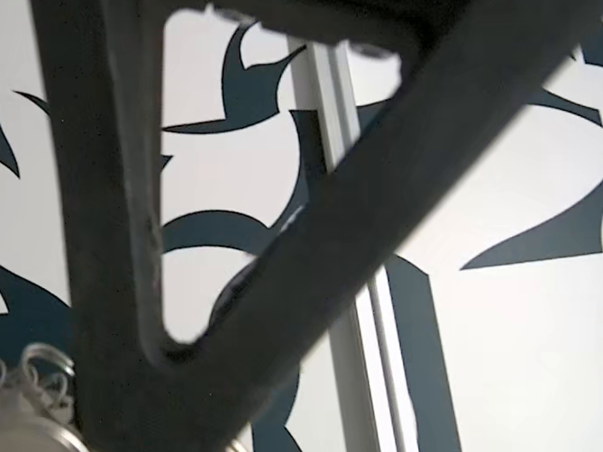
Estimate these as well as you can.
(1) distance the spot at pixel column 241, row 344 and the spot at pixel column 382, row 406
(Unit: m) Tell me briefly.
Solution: Looks like 0.487 m.
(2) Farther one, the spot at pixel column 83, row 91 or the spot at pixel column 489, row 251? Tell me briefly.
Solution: The spot at pixel column 489, row 251 is more distant.
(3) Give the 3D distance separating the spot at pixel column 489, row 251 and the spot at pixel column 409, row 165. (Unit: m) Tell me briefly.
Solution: My estimate is 0.562 m.
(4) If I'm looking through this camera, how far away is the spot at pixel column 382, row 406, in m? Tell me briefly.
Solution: Roughly 0.535 m from the viewpoint.
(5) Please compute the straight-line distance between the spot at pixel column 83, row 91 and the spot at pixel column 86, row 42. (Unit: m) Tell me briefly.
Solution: That's roughly 0.005 m.
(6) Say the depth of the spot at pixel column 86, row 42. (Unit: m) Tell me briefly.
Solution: Somewhere near 0.065 m.
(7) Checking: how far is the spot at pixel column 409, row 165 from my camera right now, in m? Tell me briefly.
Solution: Around 0.066 m.
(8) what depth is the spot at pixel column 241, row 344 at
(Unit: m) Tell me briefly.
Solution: Depth: 0.070 m.
